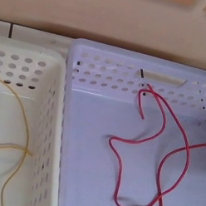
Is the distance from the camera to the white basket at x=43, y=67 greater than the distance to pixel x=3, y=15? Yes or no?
no

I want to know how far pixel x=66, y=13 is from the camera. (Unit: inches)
17.4

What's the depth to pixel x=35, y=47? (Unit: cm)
33.6

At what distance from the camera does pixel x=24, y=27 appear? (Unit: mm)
452

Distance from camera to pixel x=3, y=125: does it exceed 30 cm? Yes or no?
yes

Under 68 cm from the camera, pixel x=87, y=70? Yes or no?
yes

